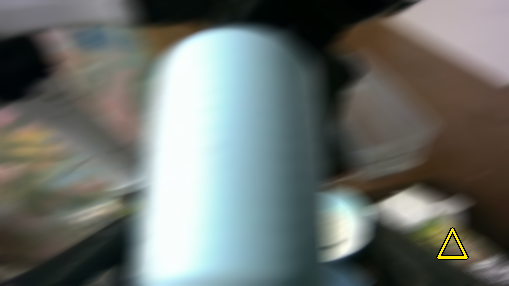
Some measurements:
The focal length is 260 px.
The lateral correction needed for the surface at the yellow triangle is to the right.
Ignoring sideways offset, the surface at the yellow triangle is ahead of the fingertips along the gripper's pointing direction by 205 millimetres.
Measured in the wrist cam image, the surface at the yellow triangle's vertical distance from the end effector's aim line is 216 millimetres down.
